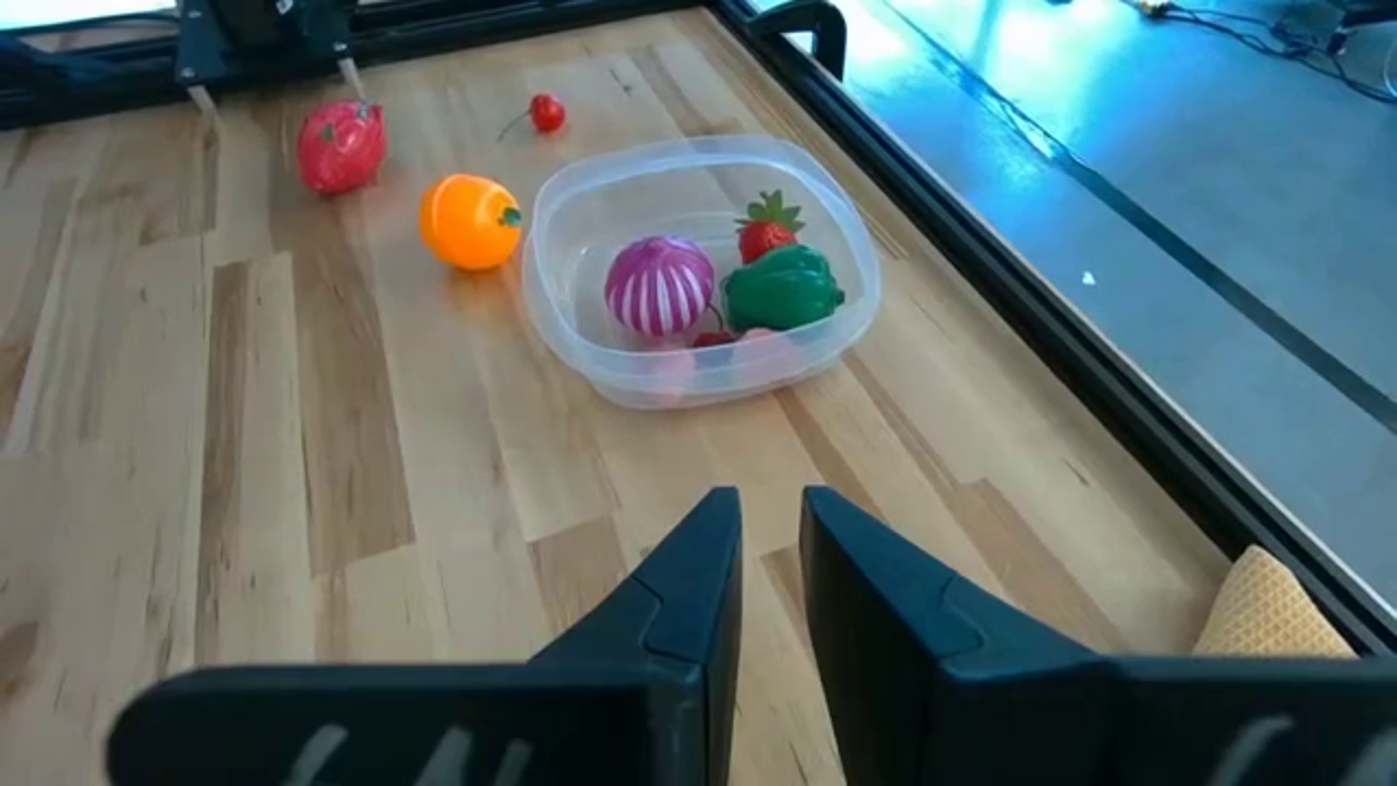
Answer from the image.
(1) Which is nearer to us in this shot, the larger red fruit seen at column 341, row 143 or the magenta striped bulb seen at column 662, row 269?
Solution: Closer: the magenta striped bulb
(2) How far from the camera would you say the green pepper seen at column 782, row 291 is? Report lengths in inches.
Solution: The camera is 13.7 in from the green pepper seen at column 782, row 291.
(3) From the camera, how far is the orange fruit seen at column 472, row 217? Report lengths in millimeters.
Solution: Around 387 mm.
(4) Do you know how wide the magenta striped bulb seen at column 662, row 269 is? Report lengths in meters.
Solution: Around 0.051 m across.
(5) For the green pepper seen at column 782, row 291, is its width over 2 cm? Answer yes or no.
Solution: yes
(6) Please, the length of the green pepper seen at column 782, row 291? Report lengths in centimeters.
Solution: Maybe 5.6 cm.
